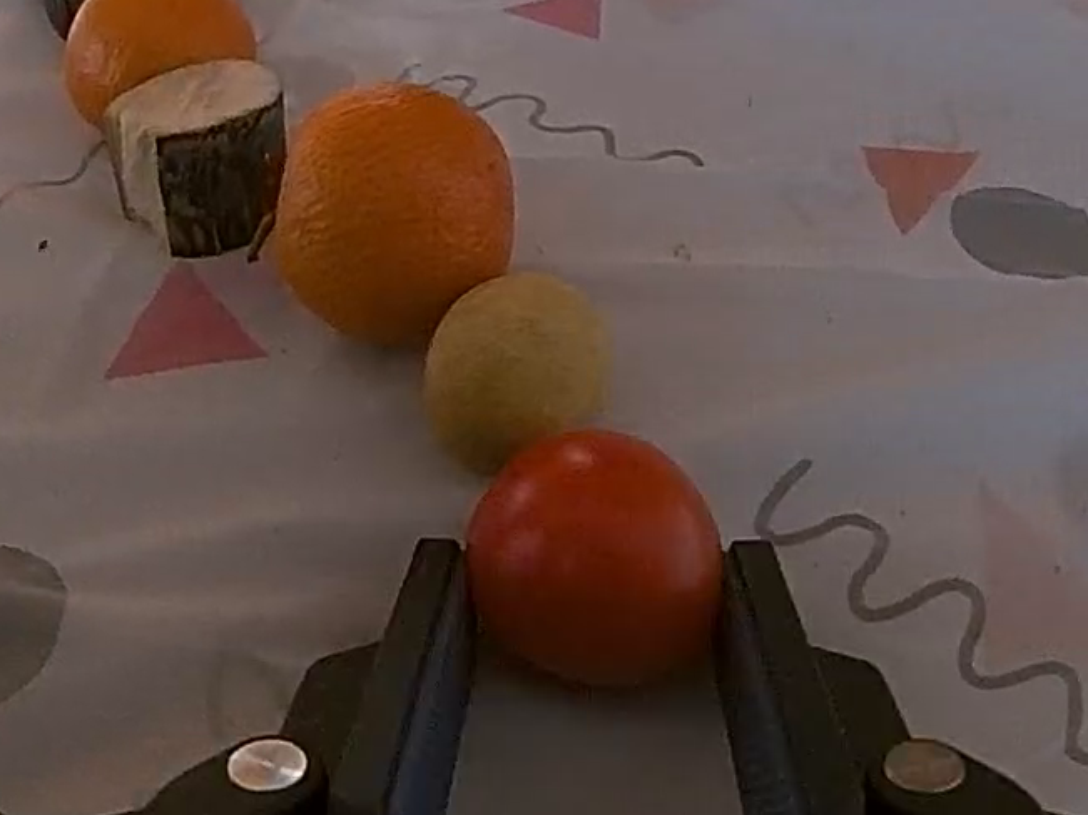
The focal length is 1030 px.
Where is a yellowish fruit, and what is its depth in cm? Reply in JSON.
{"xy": [518, 373], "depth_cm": 13.1}
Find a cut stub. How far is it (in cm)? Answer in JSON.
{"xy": [201, 161], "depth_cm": 16.2}
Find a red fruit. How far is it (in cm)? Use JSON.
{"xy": [594, 556], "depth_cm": 11.0}
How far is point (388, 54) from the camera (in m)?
0.225
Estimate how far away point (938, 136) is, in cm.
20.5
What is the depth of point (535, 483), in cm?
11.4
